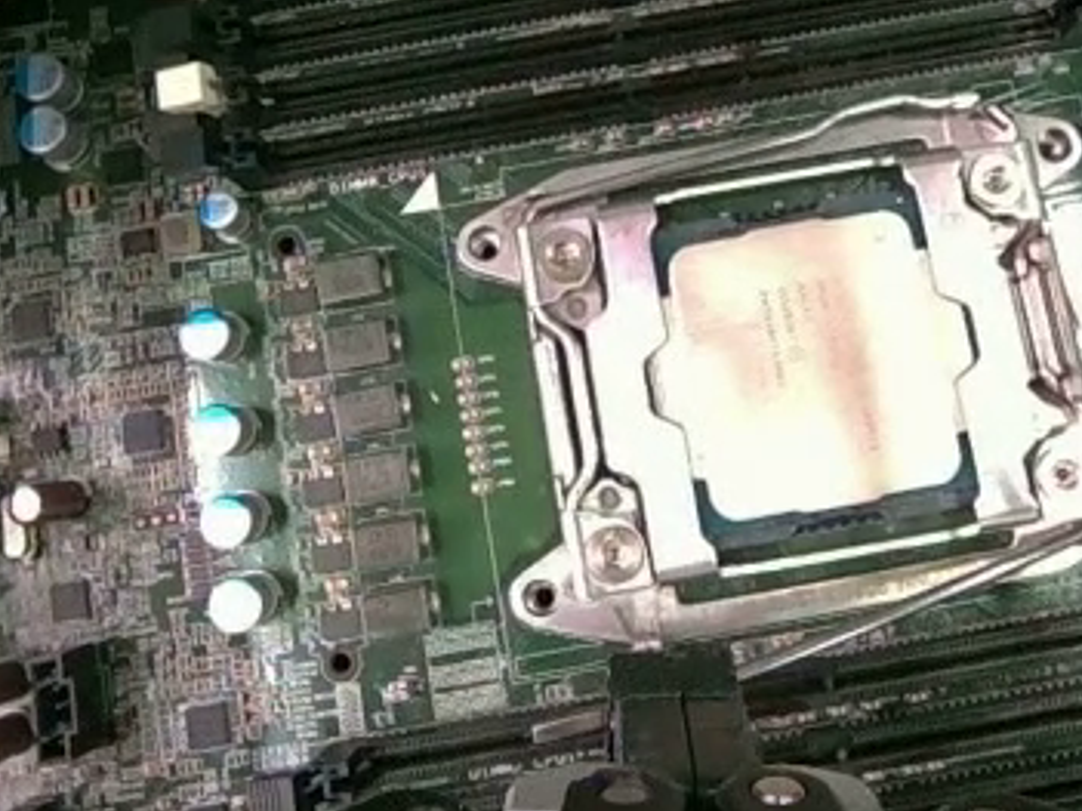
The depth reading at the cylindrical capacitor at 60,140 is 20 cm.
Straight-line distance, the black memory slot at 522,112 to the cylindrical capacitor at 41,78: 8 cm.
